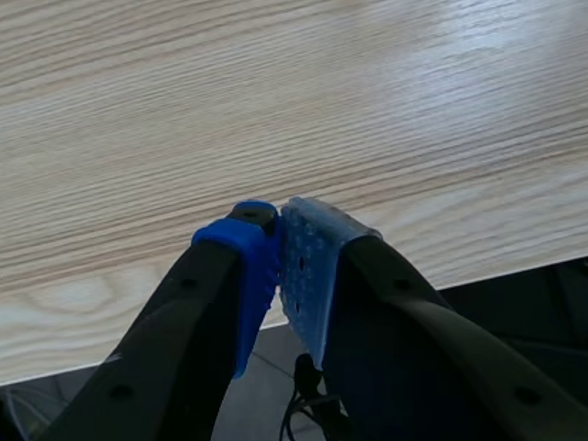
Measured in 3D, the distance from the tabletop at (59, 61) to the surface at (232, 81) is eight centimetres.
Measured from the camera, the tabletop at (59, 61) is twenty-four centimetres away.
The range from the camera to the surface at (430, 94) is twenty-three centimetres.
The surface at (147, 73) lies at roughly twenty-four centimetres from the camera.
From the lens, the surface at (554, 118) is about twenty-two centimetres away.
